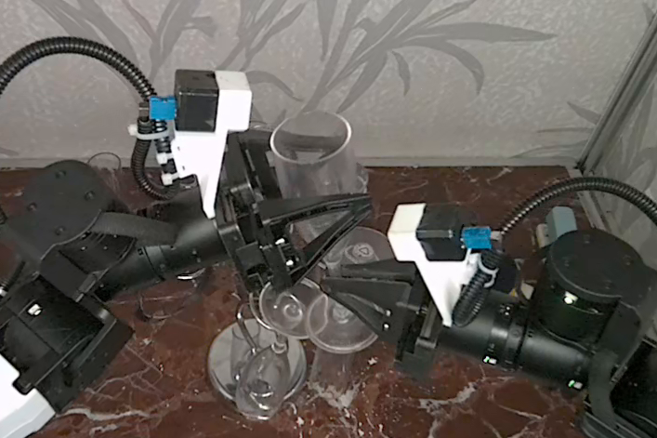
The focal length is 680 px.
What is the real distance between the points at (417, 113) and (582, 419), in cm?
81.2
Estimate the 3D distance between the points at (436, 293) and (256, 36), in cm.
70.1
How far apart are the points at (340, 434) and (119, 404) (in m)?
0.304
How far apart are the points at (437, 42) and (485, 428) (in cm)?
58.9
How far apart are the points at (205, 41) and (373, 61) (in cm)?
27.6
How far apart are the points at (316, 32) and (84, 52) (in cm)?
72.9
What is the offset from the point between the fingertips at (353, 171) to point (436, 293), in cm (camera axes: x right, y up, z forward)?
6.0, -8.6, 0.5
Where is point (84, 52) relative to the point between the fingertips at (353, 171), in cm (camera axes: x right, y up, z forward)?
-17.6, 6.8, -6.6
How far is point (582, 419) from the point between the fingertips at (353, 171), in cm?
23.2
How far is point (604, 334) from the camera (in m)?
0.443
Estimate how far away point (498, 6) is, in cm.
105.2
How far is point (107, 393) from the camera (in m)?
0.957
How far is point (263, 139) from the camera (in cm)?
50.1
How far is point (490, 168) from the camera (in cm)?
124.9
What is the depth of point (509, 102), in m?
1.193
